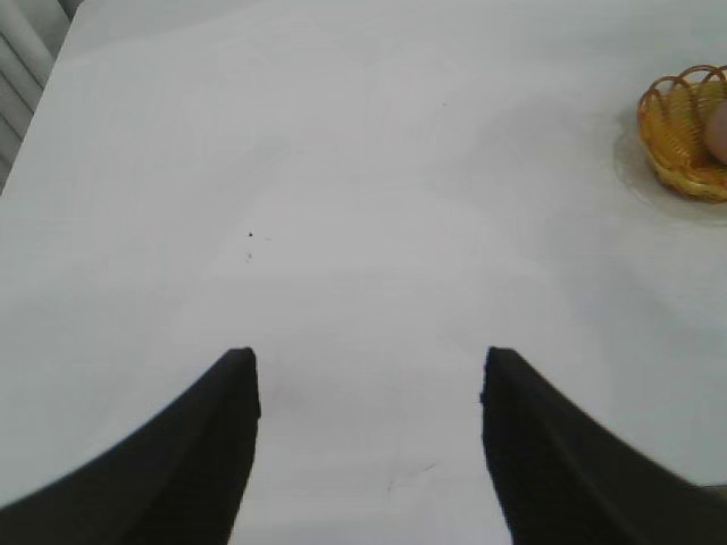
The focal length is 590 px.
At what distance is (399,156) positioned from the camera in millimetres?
479

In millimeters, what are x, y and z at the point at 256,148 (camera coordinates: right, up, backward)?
(-96, 91, -490)

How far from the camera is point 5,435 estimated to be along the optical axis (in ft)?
1.156

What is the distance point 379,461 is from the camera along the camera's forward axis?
0.336m

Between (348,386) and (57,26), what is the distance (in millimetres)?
574

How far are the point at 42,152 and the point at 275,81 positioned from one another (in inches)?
8.13

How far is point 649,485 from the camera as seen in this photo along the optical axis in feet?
0.243

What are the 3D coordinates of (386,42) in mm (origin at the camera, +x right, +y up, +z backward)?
(15, 208, -568)

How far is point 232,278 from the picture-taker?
41.3 centimetres

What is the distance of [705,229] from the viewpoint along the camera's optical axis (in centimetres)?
42.3

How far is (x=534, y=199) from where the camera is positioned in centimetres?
44.7

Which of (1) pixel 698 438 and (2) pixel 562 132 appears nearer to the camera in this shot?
(1) pixel 698 438

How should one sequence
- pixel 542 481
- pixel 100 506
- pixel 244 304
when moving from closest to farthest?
pixel 100 506
pixel 542 481
pixel 244 304

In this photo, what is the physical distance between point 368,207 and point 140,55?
0.978 ft

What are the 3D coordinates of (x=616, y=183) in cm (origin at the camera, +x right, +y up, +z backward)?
(18.8, 5.7, -45.2)

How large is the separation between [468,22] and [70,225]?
1.341 feet

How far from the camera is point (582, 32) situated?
0.567 meters

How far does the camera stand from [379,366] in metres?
0.371

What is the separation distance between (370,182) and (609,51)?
0.891 feet

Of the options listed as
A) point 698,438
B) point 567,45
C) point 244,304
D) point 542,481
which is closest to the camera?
point 542,481

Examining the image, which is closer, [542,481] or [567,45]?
[542,481]

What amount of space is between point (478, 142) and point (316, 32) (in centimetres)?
21.5

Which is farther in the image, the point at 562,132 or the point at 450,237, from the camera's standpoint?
the point at 562,132
